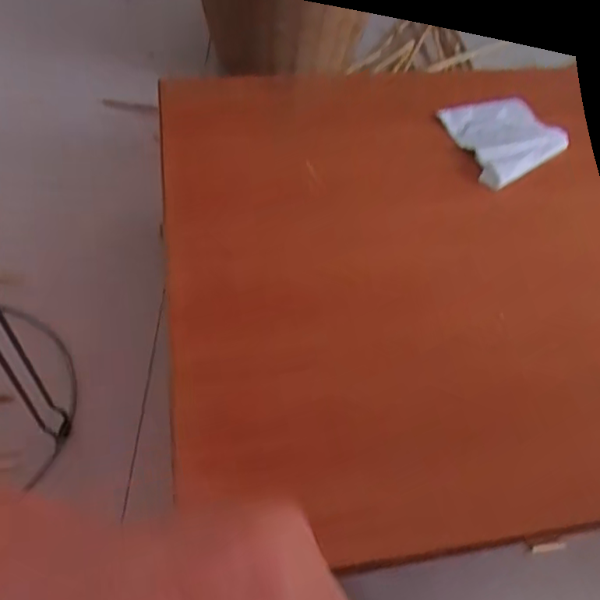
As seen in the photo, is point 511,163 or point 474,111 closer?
point 511,163

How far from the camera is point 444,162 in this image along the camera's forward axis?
28.87 inches

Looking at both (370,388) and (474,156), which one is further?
(474,156)

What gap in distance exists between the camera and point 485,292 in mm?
628

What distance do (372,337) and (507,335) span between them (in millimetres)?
164

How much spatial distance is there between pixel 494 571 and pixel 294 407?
1.117ft

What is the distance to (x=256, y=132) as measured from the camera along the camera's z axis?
91.4 centimetres

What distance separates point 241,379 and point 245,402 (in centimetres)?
2.1

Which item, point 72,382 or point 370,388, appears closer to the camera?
point 370,388

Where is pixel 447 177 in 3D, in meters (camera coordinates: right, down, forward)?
(0.180, -0.150, 0.713)

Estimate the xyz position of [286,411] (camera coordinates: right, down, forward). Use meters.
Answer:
(-0.012, 0.101, 0.529)

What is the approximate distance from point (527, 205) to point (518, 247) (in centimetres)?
7.7

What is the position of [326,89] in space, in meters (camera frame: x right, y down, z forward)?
(0.049, -0.392, 1.084)

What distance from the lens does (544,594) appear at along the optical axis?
66.2 centimetres

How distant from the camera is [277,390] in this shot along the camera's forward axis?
531 millimetres

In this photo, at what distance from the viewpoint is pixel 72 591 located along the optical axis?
0.490ft

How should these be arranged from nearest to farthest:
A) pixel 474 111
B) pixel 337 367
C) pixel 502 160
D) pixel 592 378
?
pixel 337 367, pixel 592 378, pixel 502 160, pixel 474 111

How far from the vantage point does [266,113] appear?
35.95 inches

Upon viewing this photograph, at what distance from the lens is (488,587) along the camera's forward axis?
660 mm

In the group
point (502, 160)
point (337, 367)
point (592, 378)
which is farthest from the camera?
point (502, 160)

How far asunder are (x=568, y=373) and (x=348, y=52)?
3.047 ft

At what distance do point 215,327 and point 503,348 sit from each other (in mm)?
291

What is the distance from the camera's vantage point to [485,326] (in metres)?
0.602
